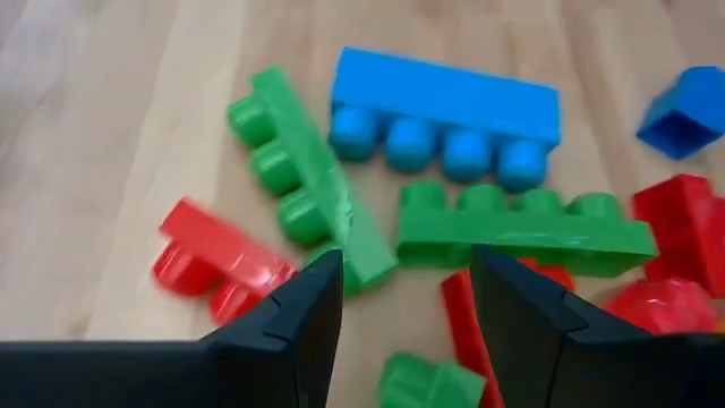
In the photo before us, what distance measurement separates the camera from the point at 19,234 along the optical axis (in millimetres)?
179

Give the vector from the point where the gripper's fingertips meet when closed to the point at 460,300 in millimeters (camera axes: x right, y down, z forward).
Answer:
(32, 22, 52)

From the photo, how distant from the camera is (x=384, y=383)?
0.149 m

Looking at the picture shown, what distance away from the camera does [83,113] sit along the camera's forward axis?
20.9cm

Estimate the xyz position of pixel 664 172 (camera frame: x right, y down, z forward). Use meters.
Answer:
(0.188, -0.022, 0.228)

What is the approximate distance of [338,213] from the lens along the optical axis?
6.46 inches

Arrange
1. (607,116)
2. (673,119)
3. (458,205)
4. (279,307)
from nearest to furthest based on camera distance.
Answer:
(279,307) < (458,205) < (673,119) < (607,116)

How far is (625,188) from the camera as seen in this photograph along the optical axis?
221 millimetres

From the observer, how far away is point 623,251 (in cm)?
16.9

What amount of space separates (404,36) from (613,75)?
0.495 feet

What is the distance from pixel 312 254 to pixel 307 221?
0.057 feet

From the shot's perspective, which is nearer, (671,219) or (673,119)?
(671,219)

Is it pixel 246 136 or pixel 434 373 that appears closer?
pixel 434 373

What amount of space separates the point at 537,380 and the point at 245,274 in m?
0.114

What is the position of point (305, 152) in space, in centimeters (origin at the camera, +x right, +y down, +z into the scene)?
(-2.9, -2.6, 17.5)

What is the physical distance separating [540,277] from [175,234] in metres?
0.140

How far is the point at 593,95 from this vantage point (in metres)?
0.249

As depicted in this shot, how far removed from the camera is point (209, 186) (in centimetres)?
19.8

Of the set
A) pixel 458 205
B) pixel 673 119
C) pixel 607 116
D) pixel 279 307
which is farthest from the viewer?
pixel 607 116

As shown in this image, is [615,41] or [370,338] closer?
[370,338]

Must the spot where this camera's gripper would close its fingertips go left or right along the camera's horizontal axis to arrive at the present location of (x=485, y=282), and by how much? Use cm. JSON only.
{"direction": "right", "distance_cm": 2.0}

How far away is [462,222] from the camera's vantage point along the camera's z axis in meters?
0.169

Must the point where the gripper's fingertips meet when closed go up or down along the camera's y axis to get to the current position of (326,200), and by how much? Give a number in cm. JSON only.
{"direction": "up", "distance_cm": 2.3}

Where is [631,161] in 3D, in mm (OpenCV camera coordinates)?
(168, -29, 229)

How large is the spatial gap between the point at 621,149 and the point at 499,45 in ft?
0.351

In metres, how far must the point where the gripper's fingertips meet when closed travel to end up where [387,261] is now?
0.048

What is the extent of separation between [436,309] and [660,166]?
0.177 m
